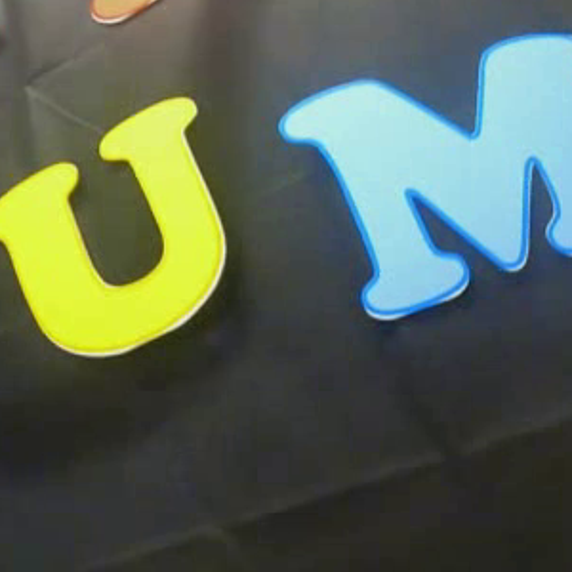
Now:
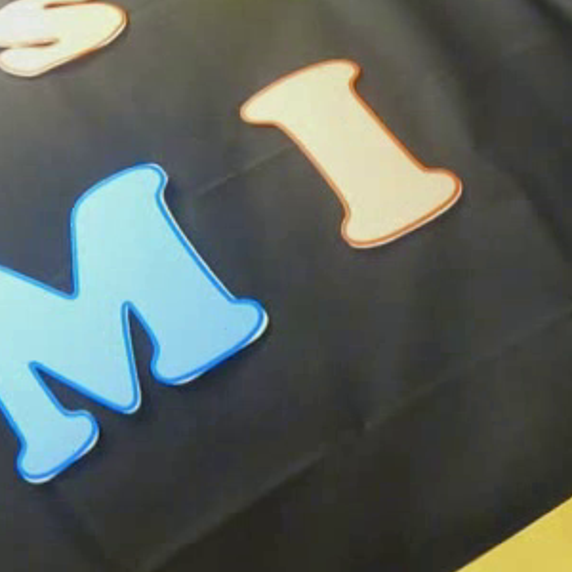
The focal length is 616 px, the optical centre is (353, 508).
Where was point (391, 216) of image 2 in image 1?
out of view
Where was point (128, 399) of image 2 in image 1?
[513, 256]
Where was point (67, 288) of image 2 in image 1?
[466, 126]
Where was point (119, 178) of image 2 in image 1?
[538, 39]
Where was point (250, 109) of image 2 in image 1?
out of view
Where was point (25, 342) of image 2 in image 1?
[406, 167]
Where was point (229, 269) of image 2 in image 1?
out of view
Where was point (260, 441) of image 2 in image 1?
out of view
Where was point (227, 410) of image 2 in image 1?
out of view
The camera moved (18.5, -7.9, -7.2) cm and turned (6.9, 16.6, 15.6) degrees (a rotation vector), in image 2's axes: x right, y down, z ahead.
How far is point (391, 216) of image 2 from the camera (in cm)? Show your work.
Match in image 1: out of view, so can't triangulate
Depth ≈ 63.0 cm
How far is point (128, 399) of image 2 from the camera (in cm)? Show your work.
Match in image 1: (513, 256)
Lens distortion: too large to triangulate
Depth ≈ 66.3 cm
